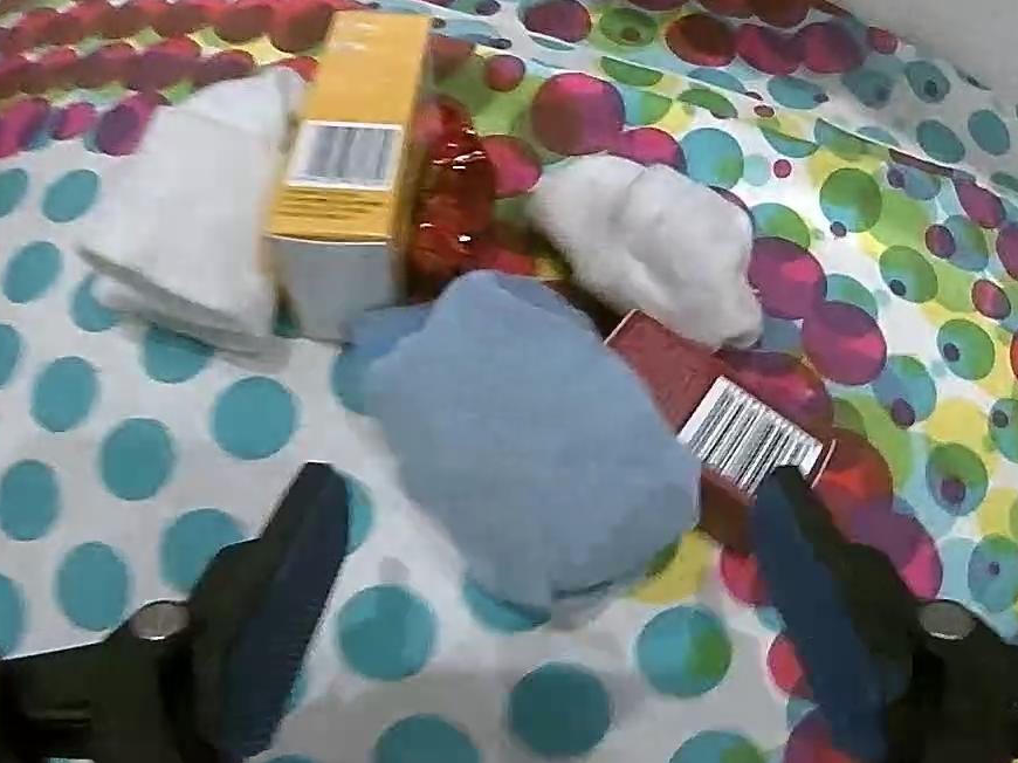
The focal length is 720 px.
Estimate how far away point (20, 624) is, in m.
0.141
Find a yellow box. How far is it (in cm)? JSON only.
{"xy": [353, 151], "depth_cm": 17.1}
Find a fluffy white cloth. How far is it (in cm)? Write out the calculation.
Location: (658, 233)
Opposite edges: (622, 311), (683, 176)
Size in the image = sqrt((683 - 622)^2 + (311 - 176)^2) = 148 px
Actual size: about 3.9 cm
Depth = focal length * actual size / size in the image = 720 * 3.9 / 148 = 19.0 cm
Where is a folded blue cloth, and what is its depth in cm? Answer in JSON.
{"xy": [517, 420], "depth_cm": 14.4}
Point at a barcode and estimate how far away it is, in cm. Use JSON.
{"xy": [740, 420], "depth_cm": 16.7}
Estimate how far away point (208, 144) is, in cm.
17.6
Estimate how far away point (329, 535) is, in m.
0.096
